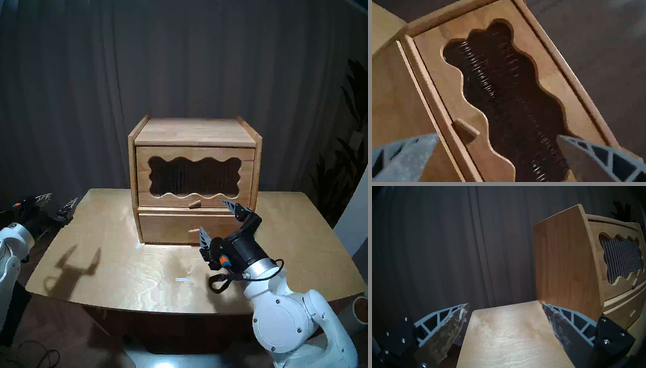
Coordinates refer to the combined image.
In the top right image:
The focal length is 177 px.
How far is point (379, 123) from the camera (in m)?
0.28
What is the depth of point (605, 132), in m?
0.28
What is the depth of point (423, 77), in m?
0.27
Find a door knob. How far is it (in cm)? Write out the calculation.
Pixel: (466, 130)
Edge pixels: (456, 118), (473, 140)
Apparent size = √((473 − 456)² + (140 − 118)²) = 28 px
Actual size ≈ 4.1 cm
Distance = focal length × actual size / apparent size = 177 × 4.1 / 28 = 25.9 cm
